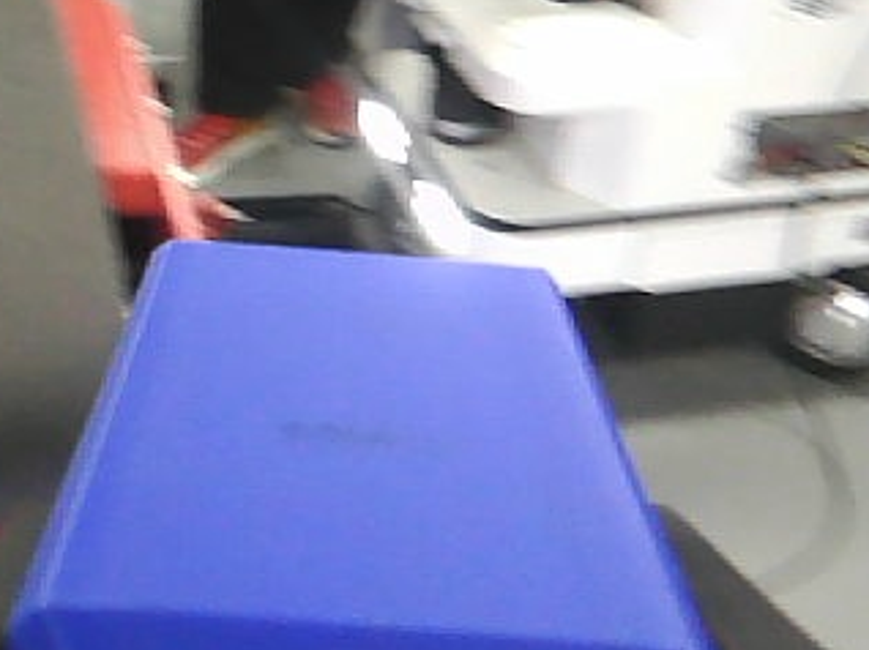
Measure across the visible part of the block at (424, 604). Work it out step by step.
True size ≈ 4.4 cm
Edges: (17, 604), (695, 604)
Size in pixels = 695 - 17 = 678 px
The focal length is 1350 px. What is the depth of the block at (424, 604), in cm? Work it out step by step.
Depth = focal length × true size / size in pixels = 1350 × 4.4 / 678 = 8.8 cm
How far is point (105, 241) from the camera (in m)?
0.604
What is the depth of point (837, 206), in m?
1.748
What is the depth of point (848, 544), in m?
1.641
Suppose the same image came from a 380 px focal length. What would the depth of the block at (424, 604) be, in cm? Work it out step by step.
Depth = focal length × true size / size in pixels = 380 × 4.4 / 678 = 2.5 cm
